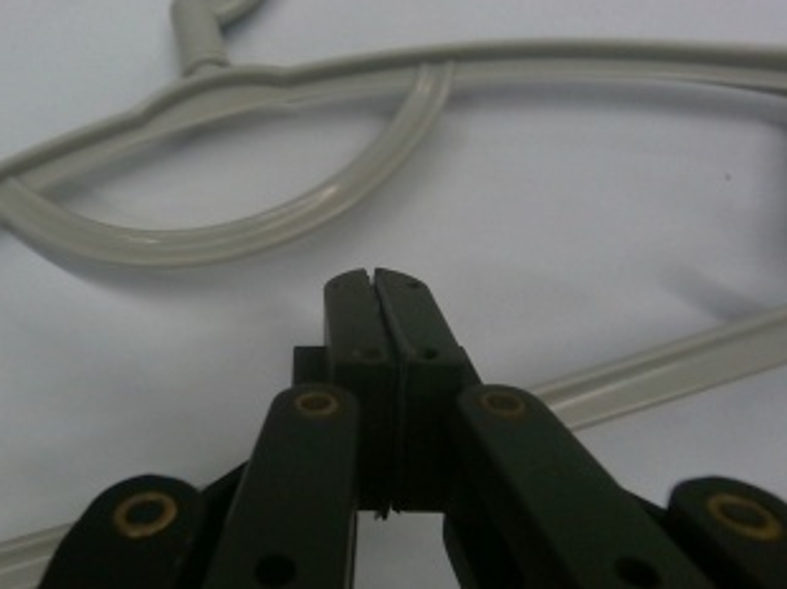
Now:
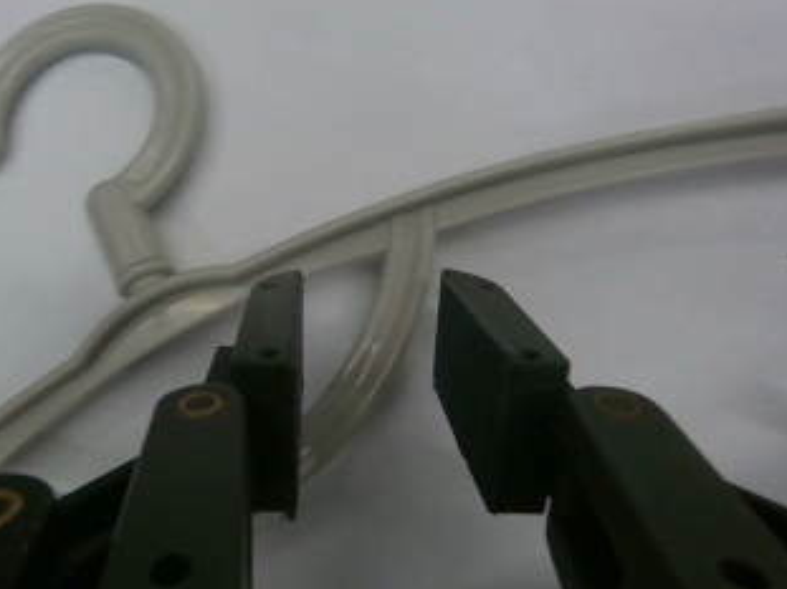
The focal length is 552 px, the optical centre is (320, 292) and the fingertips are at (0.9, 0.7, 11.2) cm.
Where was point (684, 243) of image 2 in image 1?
[646, 150]
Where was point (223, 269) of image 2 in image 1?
[276, 69]
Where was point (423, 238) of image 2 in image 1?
[439, 92]
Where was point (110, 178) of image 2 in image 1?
out of view
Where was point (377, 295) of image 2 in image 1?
[378, 138]
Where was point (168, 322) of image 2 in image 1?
[216, 106]
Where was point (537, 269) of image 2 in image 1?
[521, 143]
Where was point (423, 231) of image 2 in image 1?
[442, 84]
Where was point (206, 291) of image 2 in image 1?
[257, 87]
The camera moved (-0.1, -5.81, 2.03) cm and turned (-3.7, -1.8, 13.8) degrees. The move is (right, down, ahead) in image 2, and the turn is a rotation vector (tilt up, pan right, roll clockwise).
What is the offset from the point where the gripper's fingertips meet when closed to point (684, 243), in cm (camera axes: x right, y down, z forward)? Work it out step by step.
Match in image 1: (646, 150)
Lens distortion: small
With the camera's turn undone = (646, 150) rotated by (3.7, 1.8, -13.8) degrees = (628, 29)
Disparity in y = 29 - 243 = -214 px
Pixels from centre = 29 - 292 = -263 px
Depth = (focal length * move down - pixels from centre * move ahead) / disparity = (552 * (-5.81) - (-263) * 2.03) / (-214) = (-3207.12 - (-533.89)) / (-214) = -2673.23 / (-214) = 12.5 cm
Right of the camera = (x - centre x) * depth / focal length = (684 - 320) * 12.5 / 552 = 8.2 cm
Down from the camera = (y - centre y) * depth / focal length = (243 - 292) * 12.5 / 552 = -1.1 cm
Offset = (right, down, depth) - fingertips = (8.2, -1.1, 12.5) - (0.9, 0.7, 11.2) = (7.3, -1.8, 1.3) cm
If I closed now, would that point be between the fingertips? no
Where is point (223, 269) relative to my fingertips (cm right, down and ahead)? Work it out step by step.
Match in image 1: (276, 69)
Lens distortion: small
With the camera's turn undone = (276, 69) rotated by (3.7, 1.8, -13.8) degrees = (235, 43)
Disparity in y = 43 - 269 = -226 px
Pixels from centre = 43 - 292 = -249 px
Depth = (focal length * move down - pixels from centre * move ahead) / disparity = (552 * (-5.81) - (-249) * 2.03) / (-226) = (-3207.12 - (-505.47)) / (-226) = -2701.65 / (-226) = 12.0 cm
Right of the camera = (x - centre x) * depth / focal length = (223 - 320) * 12.0 / 552 = -2.1 cm
Down from the camera = (y - centre y) * depth / focal length = (269 - 292) * 12.0 / 552 = -0.5 cm
Offset = (right, down, depth) - fingertips = (-2.1, -0.5, 12.0) - (0.9, 0.7, 11.2) = (-3.0, -1.2, 0.8) cm
If I closed now, would that point be between the fingertips? maybe
